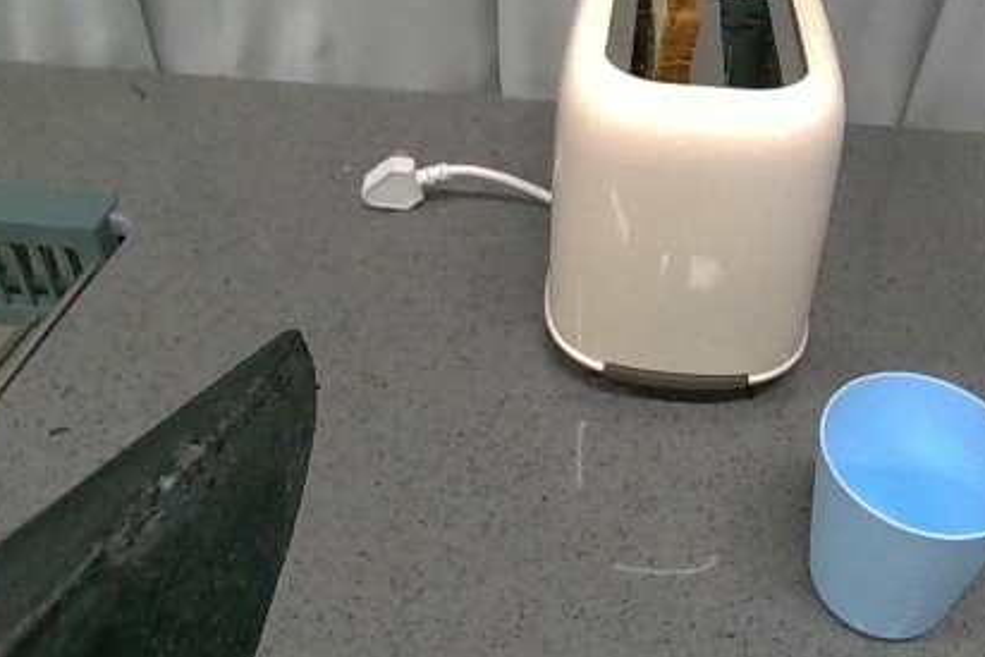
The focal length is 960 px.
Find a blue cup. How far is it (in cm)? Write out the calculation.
Location: (924, 476)
Edges: (822, 596), (971, 395)
Size in the image = sqrt((971 - 822)**2 + (596 - 395)**2) = 250 px
Real size ~ 10.0 cm
Depth = focal length * real size / size in the image = 960 * 10.0 / 250 = 38.4 cm
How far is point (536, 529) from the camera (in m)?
0.41
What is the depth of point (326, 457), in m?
0.43
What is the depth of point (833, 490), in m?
0.34
